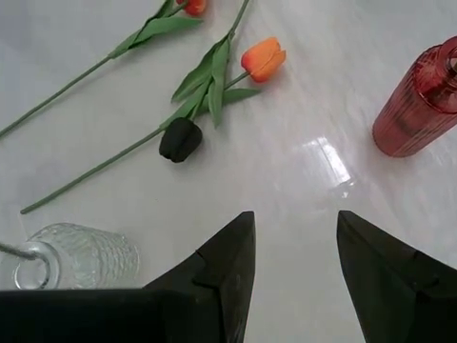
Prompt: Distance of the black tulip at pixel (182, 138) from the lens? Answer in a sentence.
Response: The black tulip at pixel (182, 138) sits about 11.5 inches away.

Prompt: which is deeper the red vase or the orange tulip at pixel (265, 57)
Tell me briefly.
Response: The orange tulip, by depth.

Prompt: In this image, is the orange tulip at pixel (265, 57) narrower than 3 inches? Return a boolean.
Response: true

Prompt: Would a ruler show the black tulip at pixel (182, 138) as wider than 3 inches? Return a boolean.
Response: false

